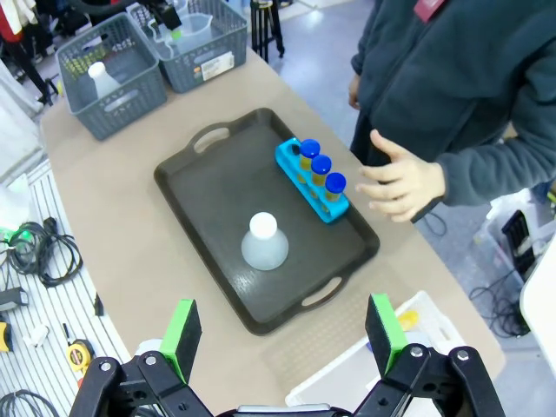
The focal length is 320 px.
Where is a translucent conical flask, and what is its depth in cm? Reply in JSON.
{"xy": [264, 242], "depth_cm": 48.2}
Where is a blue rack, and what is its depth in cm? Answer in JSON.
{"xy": [312, 184], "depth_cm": 55.9}
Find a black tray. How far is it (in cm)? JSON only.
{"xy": [209, 191], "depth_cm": 61.1}
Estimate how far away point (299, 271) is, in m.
0.56
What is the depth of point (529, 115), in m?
0.36
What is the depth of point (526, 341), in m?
1.30
